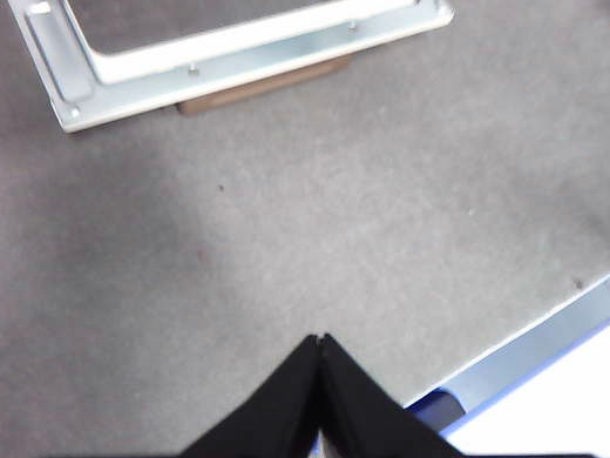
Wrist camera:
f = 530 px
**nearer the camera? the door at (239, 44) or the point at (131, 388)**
the point at (131, 388)

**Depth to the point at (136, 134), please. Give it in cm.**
36.6 cm

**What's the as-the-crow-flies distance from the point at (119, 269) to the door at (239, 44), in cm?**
16.5 cm

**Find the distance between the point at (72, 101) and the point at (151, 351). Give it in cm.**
15.3 cm

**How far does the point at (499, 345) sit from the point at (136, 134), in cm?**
28.7 cm

